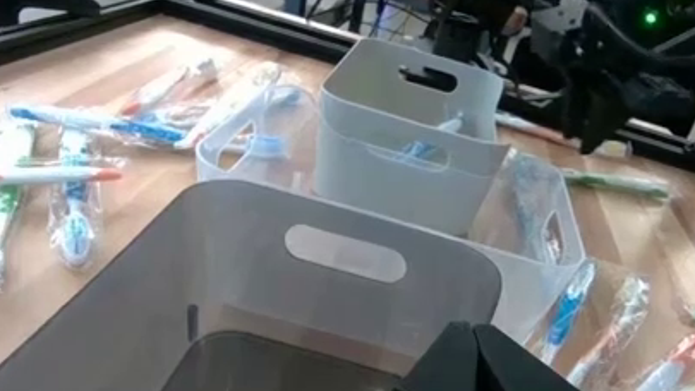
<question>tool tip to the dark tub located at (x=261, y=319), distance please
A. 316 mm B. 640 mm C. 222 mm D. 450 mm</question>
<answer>C.</answer>
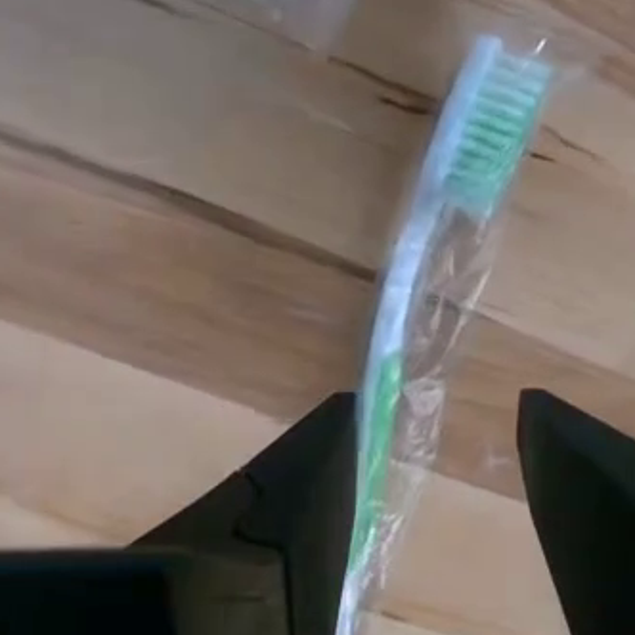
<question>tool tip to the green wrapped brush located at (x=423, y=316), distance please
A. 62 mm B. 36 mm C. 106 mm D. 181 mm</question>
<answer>B.</answer>
